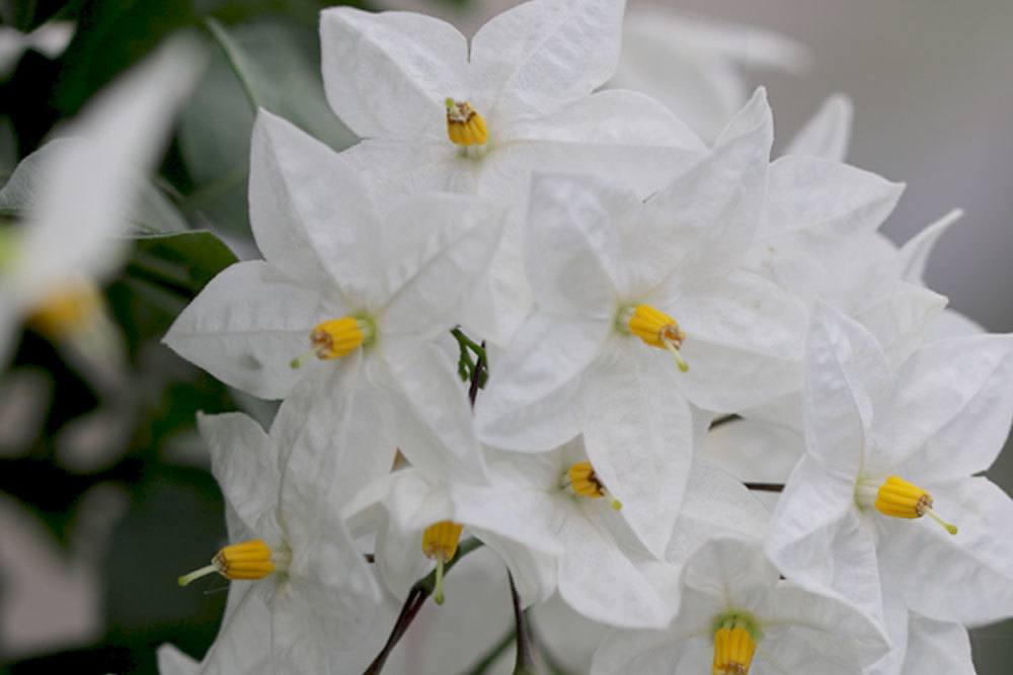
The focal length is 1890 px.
the creamy white petal near (310, 209) actual length - 1.9 centimeters
the creamy white petal near (310, 209) grasp width - 1.0 centimeters
the white flower near (642, 323) physical width - 3.5 centimeters
